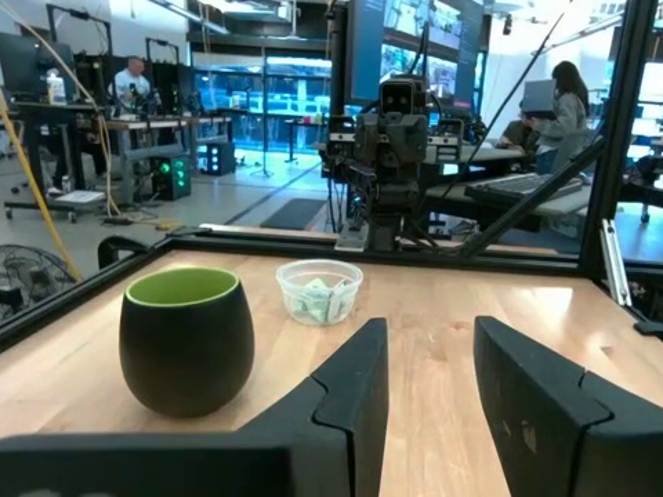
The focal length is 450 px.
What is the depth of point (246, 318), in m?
0.369
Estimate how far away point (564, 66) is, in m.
3.251
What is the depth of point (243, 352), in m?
0.366
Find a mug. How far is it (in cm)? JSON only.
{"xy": [184, 325], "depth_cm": 32.3}
